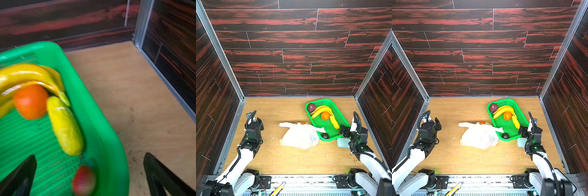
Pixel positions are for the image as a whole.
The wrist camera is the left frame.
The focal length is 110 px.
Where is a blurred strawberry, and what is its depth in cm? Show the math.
Pixel: (83, 179)
Opposite edges: (72, 180), (96, 180)
Size in the image = 96 − 72 = 24 px
True size ≈ 3.5 cm
Distance from the camera = focal length × true size ÷ size in the image = 110 × 3.5 ÷ 24 = 16.0 cm
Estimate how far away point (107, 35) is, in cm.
45.7
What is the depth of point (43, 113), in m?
0.242
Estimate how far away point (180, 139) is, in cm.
21.4
